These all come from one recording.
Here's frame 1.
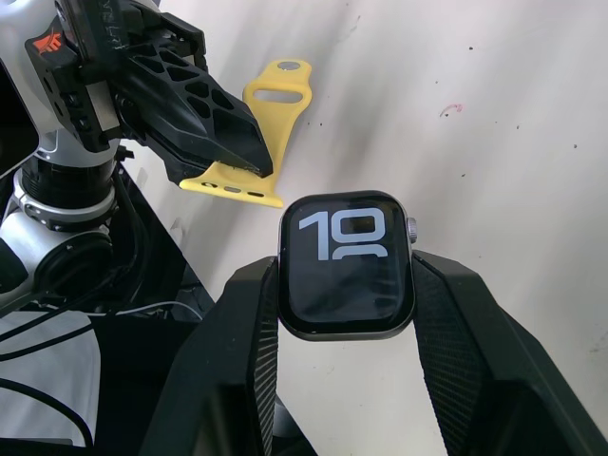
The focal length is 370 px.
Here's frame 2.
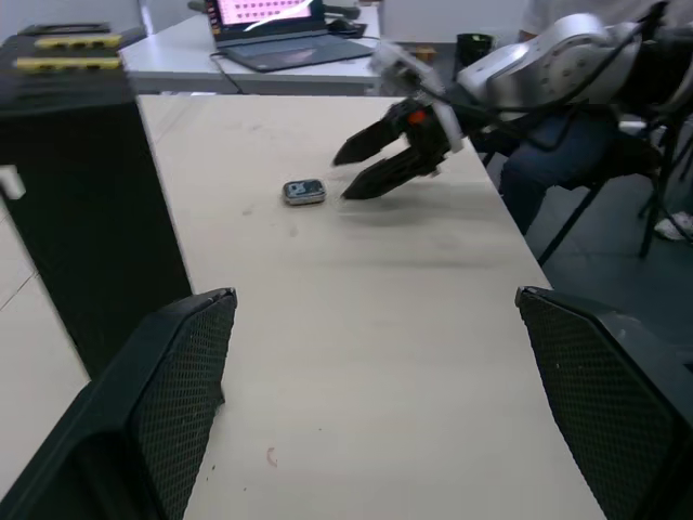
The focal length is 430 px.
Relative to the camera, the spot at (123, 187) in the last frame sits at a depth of 139 mm.
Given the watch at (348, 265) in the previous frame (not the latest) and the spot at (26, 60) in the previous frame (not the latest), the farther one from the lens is the spot at (26, 60) in the previous frame (not the latest).
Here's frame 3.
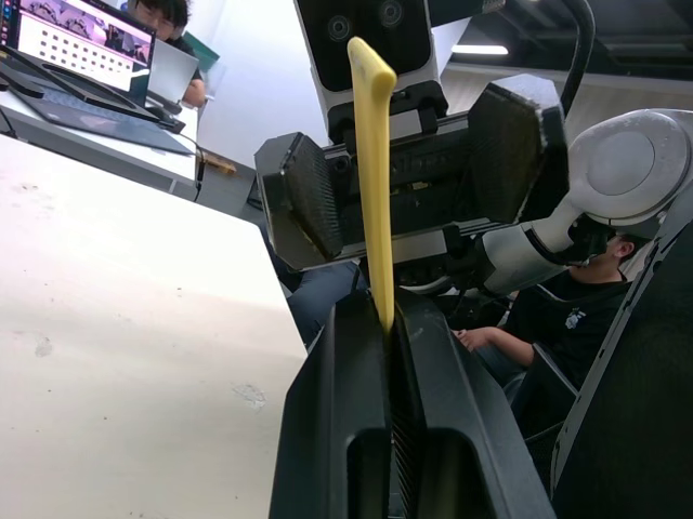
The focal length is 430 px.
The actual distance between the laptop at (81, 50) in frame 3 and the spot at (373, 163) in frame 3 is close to 1118 mm.
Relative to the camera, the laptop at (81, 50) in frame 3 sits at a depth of 920 mm.
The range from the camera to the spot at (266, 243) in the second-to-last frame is 372 mm.
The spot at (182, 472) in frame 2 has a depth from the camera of 70 mm.
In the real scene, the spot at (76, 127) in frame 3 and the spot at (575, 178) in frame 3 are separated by 834 mm, point to point.
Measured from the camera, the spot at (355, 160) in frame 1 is 230 mm away.
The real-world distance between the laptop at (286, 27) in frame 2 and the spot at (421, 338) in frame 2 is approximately 989 mm.
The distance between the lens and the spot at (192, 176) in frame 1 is 154 mm.
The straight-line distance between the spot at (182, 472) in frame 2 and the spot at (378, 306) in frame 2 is 244 mm.
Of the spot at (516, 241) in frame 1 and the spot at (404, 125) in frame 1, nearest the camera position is the spot at (516, 241) in frame 1.
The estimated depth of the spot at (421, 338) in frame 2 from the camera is 285 mm.
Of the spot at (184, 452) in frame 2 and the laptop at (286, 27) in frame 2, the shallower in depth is the spot at (184, 452) in frame 2.
